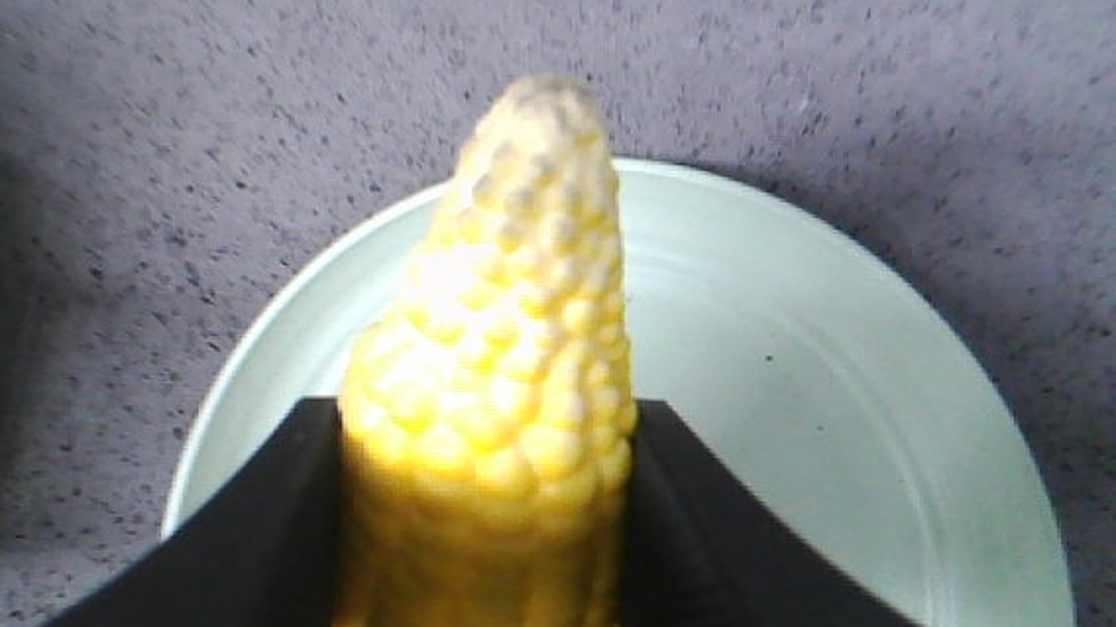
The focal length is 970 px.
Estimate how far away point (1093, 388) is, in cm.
22.6
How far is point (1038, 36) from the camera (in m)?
0.25
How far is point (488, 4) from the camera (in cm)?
28.0
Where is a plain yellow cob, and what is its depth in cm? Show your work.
Location: (484, 401)
Edge pixels: (340, 399), (633, 412)
Size in the image = √((633 − 340)² + (412 − 399)²) = 293 px
True size ≈ 3.2 cm
Depth = focal length × true size ÷ size in the image = 970 × 3.2 ÷ 293 = 10.6 cm
